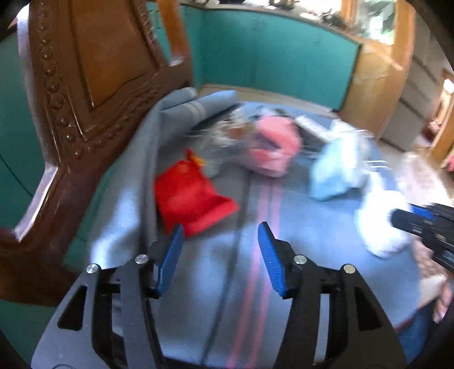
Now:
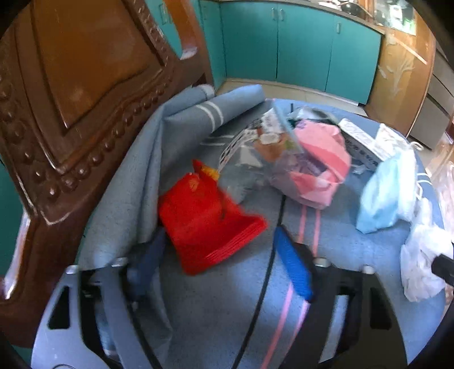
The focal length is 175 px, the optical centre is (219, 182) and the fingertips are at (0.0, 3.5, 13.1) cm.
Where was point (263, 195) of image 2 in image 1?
[232, 170]
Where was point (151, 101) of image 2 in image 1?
[149, 98]
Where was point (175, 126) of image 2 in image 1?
[168, 118]
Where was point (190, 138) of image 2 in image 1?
[178, 128]
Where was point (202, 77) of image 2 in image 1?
[185, 82]
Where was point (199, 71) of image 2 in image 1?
[185, 76]
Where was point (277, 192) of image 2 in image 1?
[245, 169]
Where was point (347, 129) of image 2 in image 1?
[304, 122]
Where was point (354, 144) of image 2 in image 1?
[309, 133]
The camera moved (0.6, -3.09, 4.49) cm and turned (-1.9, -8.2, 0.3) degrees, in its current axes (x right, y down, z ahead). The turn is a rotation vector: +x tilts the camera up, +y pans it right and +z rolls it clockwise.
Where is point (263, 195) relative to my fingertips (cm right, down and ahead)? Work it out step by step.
Same point in image 1: (232, 170)
Lens distortion: small
Corrected for the turn = (232, 170) rotated by (1.9, 8.2, -0.3) degrees = (258, 164)
Parallax in y = 164 - 195 = -31 px
Pixels from centre = 164 - 182 = -18 px
Depth = (focal length * move down - pixels from centre * move ahead) / parallax = (175 * (-3.09) - (-18) * 4.49) / (-31) = (-540.75 - (-80.82)) / (-31) = -459.93 / (-31) = 14.8 cm
Right of the camera = (x - centre x) * depth / focal length = (263 - 219) * 14.8 / 175 = 3.7 cm
Down from the camera = (y - centre y) * depth / focal length = (195 - 182) * 14.8 / 175 = 1.1 cm
Offset = (right, down, depth) - fingertips = (3.7, 1.1, 14.8) - (0.0, 3.5, 13.1) = (3.7, -2.4, 1.7) cm
Between the fingers? no
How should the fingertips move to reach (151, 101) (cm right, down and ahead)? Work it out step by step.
Same point in image 1: (149, 98)
Lens distortion: too large to triangulate
Depth by eye ~ 14.2 cm
Right of the camera ~ -6.4 cm
Down from the camera ~ -7.5 cm
Offset = (right, down, depth) - fingertips = (-6.4, -7.5, 14.2) - (0.0, 3.5, 13.1) = (-6.4, -11.0, 1.1) cm
Between the fingers? no
